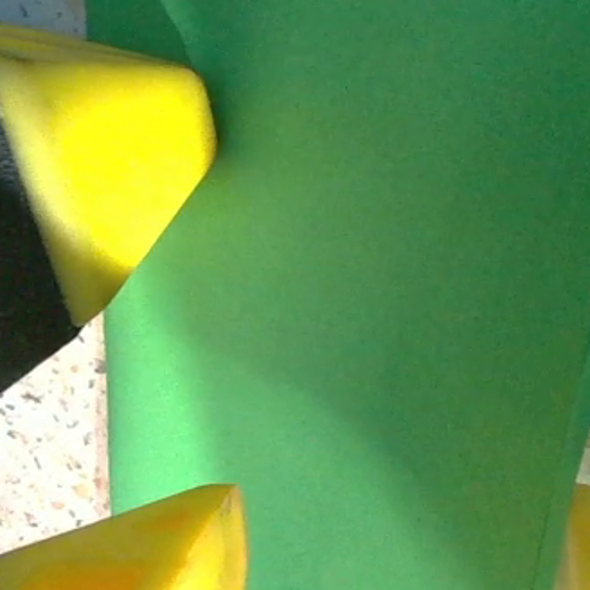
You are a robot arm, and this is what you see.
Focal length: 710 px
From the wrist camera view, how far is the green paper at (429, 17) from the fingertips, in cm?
6.7 centimeters
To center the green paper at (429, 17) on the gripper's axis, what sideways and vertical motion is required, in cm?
0.5 centimeters right and 6.0 centimeters up
